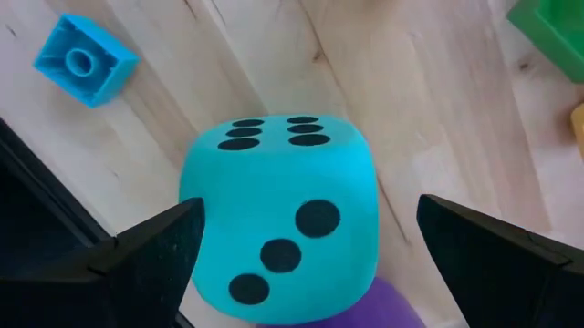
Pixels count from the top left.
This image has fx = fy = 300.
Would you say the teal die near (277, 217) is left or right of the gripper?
left

